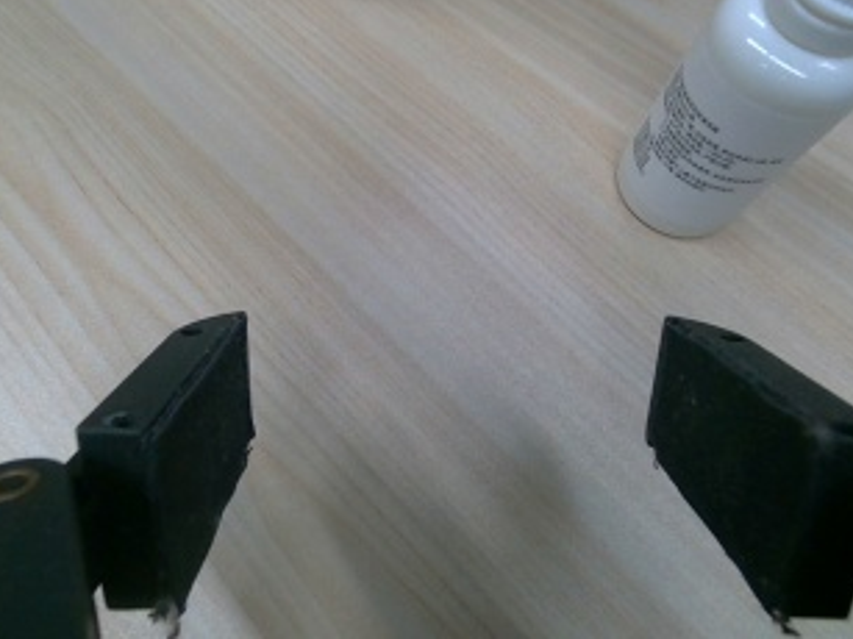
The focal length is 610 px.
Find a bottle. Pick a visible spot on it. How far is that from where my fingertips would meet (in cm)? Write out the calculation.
Where the fingertips would meet: at (438, 340), depth ≈ 11.2 cm
Bottle: at (762, 104), depth ≈ 10.7 cm
Forward = object depth - fingertip depth = 10.7 - 11.2 = -0.5 cm
Right of the fingertips ≈ 5.7 cm
Down from the fingertips ≈ -4.2 cm
Straight-line distance = √(forward² + right² + down²) = √((-0.5)² + 5.7² + (-4.2)²) = 7.1 cm
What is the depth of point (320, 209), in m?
0.146
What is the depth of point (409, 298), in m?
0.138
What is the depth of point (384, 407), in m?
0.129
